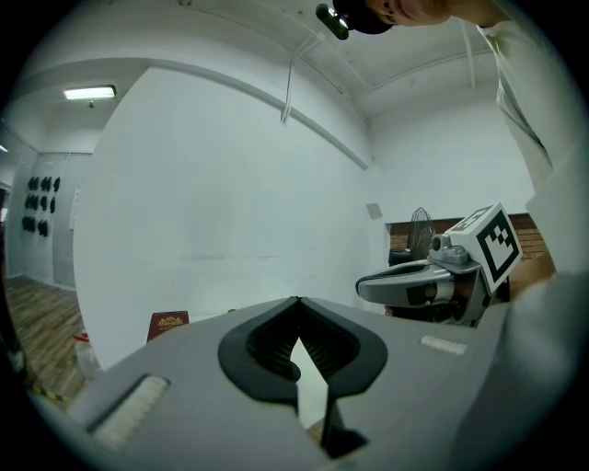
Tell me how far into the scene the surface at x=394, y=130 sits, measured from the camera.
53.4 in
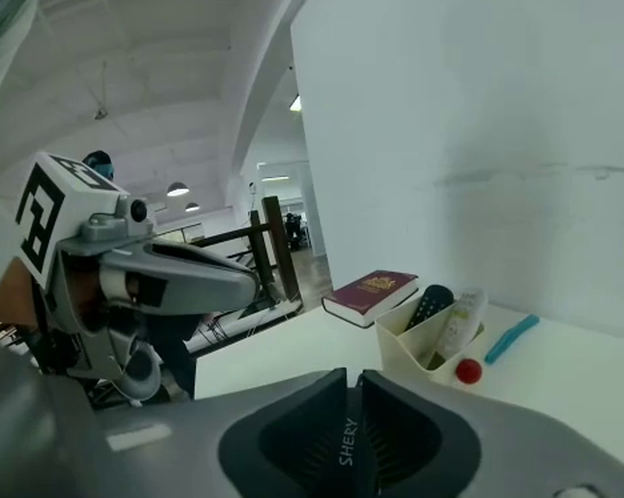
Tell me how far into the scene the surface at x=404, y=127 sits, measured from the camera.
17.3 in
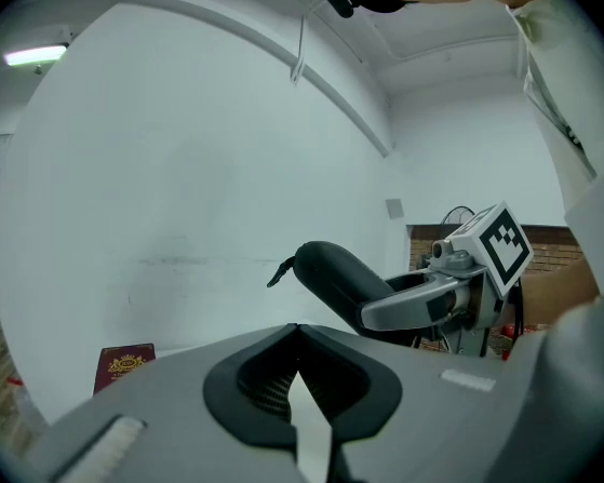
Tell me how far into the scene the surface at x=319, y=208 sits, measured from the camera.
30.7 in
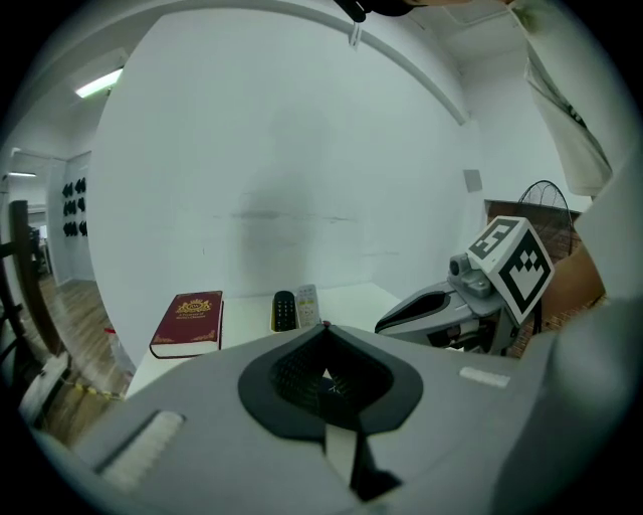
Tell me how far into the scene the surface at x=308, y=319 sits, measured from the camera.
11.9 in
